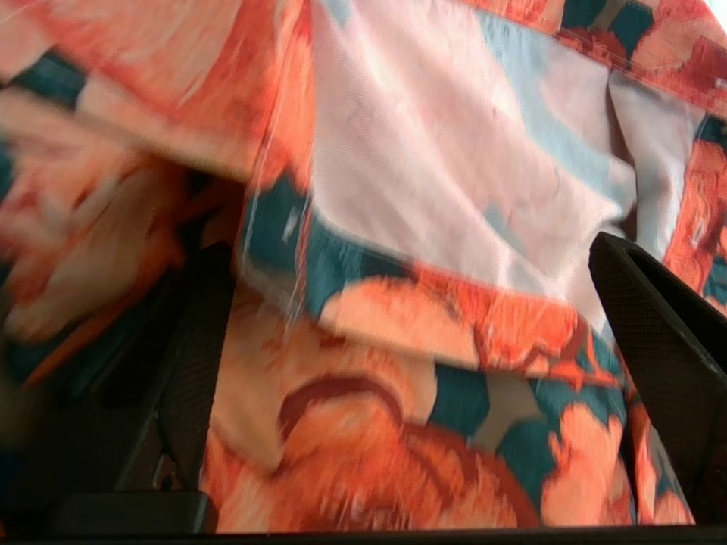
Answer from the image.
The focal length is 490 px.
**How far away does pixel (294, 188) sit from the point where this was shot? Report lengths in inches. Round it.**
about 4 inches

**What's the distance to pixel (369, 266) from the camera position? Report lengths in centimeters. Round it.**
about 15 centimeters

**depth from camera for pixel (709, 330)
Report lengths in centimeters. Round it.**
about 9 centimeters

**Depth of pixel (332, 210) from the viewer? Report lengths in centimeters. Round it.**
about 15 centimeters

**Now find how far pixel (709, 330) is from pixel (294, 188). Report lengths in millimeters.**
about 86 millimeters

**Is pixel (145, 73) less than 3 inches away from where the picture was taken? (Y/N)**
N

